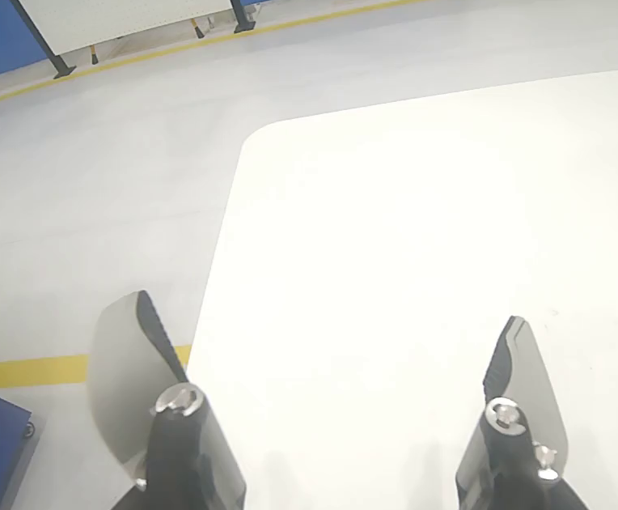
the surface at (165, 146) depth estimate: 2222 millimeters
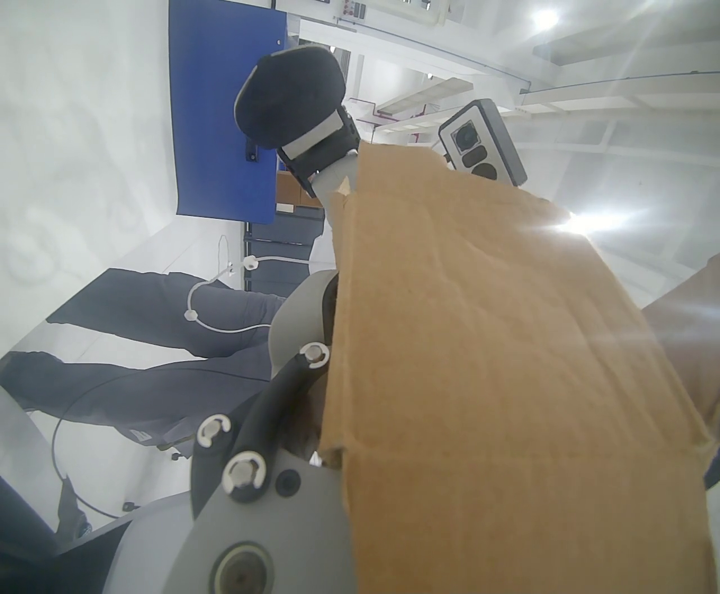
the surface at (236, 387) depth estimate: 606 millimeters
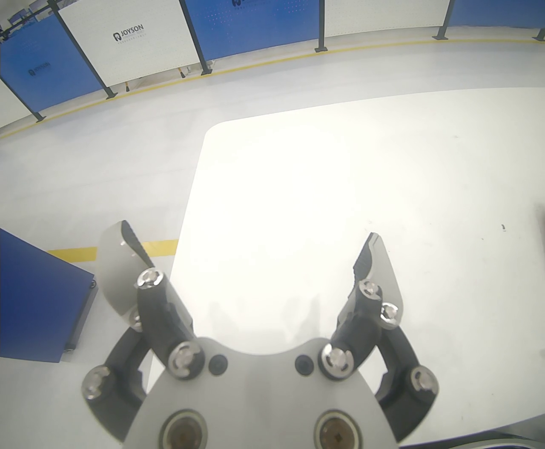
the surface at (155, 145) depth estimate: 1914 millimeters
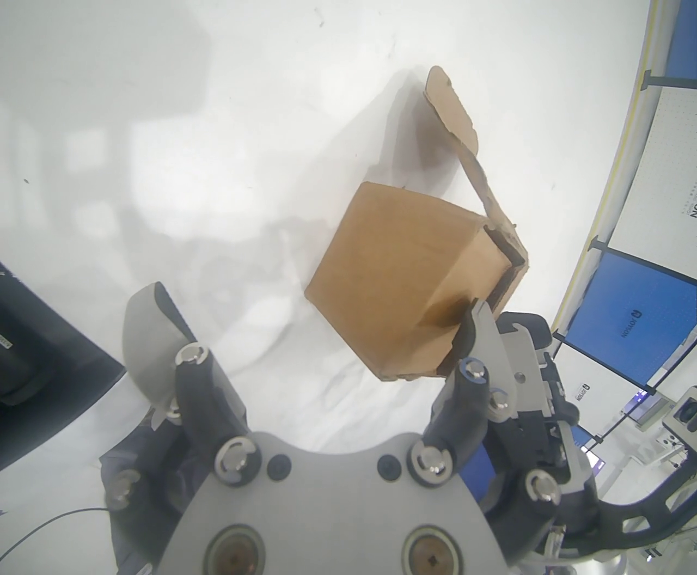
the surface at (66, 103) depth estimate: 81 millimeters
